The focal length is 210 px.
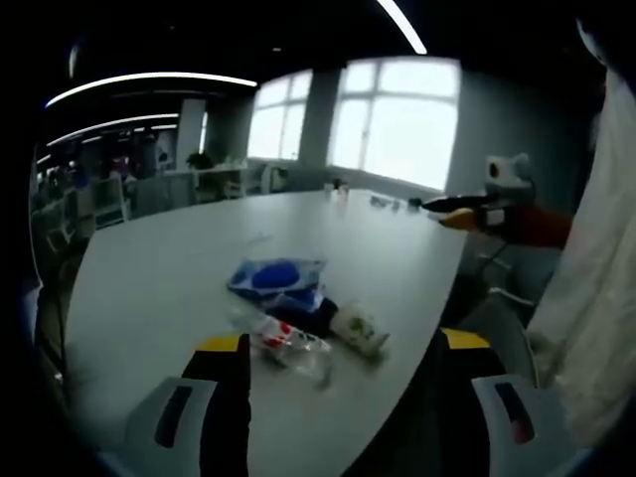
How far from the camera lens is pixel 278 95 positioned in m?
3.20

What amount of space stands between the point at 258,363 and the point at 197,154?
12.171ft

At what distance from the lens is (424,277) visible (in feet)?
1.97

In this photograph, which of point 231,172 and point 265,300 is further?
point 231,172

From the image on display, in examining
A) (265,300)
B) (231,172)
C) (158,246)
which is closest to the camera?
(265,300)

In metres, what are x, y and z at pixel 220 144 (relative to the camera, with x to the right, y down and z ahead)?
(-3.256, -2.795, 4.741)

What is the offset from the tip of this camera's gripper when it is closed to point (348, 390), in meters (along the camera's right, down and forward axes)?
(0.019, 0.158, 0.128)

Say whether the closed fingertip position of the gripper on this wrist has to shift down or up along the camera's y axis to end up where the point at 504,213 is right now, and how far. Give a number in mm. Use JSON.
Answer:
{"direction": "up", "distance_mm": 100}

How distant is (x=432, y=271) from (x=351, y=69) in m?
3.15

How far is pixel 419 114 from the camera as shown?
201.9 cm

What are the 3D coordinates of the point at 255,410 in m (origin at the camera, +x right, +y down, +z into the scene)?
(-0.105, 0.214, 0.195)

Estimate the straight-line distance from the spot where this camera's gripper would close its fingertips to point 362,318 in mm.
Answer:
210

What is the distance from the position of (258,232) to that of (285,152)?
316.6cm

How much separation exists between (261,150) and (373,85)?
2.55 metres

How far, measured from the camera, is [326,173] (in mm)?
3009

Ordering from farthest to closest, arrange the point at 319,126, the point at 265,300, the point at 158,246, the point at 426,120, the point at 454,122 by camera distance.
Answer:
the point at 319,126, the point at 426,120, the point at 454,122, the point at 158,246, the point at 265,300

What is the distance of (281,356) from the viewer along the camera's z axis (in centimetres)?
26.0

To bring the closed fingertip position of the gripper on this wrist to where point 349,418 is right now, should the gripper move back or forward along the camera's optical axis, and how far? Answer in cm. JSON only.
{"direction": "forward", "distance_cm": 8.3}

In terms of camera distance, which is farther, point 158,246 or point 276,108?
point 276,108

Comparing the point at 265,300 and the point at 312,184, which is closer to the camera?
the point at 265,300

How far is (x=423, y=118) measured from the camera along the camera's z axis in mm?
2008

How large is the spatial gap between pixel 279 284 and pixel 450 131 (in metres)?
2.42

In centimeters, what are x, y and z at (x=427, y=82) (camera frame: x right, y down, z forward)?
(109.0, -194.9, 180.9)

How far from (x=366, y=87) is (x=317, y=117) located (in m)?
0.91

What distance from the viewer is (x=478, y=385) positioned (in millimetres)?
52

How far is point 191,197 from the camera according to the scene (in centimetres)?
112.8

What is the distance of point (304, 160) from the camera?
3.18 meters
